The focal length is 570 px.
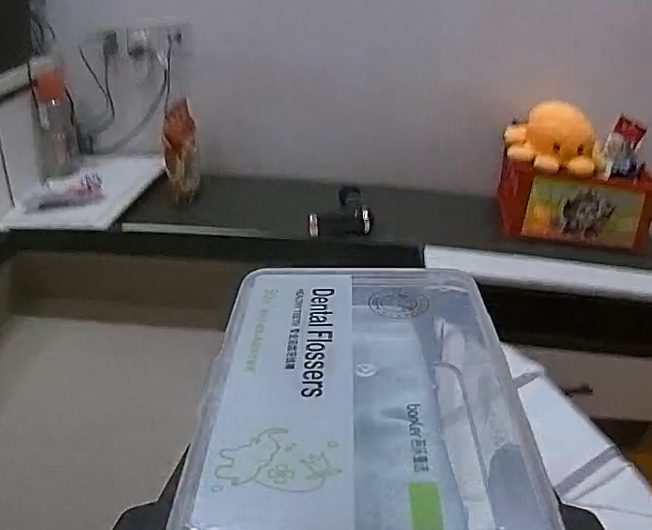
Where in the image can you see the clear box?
[369, 465]

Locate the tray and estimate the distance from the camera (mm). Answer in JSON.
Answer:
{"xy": [90, 365], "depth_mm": 314}

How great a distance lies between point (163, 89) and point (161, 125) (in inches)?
3.65

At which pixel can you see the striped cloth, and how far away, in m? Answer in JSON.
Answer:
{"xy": [597, 465], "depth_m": 0.252}

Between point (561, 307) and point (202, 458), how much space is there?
1.056 meters

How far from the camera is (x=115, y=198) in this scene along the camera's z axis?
1172 mm

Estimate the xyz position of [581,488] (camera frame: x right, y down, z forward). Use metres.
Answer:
(0.123, 0.107, 0.240)

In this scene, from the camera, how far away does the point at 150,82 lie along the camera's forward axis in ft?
4.203

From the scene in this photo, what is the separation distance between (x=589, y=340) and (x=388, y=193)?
55.1 cm

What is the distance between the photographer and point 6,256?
0.344m

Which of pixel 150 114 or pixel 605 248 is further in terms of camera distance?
pixel 150 114

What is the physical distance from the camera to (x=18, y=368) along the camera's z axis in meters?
0.308

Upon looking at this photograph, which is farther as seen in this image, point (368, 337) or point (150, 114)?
point (150, 114)

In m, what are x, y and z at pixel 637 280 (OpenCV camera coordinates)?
(0.613, 0.020, 1.006)

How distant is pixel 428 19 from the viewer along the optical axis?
1.144 meters

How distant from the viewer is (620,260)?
3.511 ft

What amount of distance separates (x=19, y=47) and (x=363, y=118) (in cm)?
84.8

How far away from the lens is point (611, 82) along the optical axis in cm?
113.8

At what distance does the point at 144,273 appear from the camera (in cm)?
35.2

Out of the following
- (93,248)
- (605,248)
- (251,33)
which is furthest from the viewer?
(251,33)
